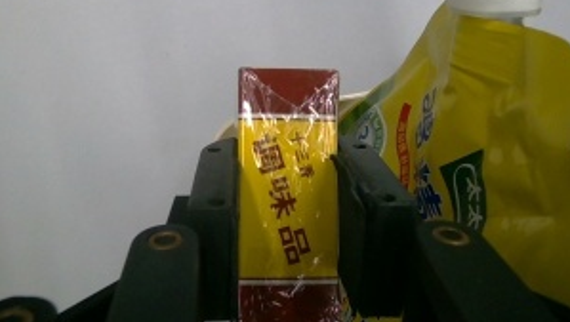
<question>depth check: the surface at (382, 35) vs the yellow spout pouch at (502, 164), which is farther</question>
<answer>surface at (382, 35)</answer>
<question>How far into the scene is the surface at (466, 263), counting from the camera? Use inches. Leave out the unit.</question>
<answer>2.6</answer>
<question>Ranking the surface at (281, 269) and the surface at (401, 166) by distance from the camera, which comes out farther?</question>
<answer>surface at (401, 166)</answer>
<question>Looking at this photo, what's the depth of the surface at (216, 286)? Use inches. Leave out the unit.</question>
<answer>3.0</answer>
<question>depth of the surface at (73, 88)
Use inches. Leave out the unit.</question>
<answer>10.0</answer>
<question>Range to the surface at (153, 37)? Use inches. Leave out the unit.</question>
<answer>10.5</answer>
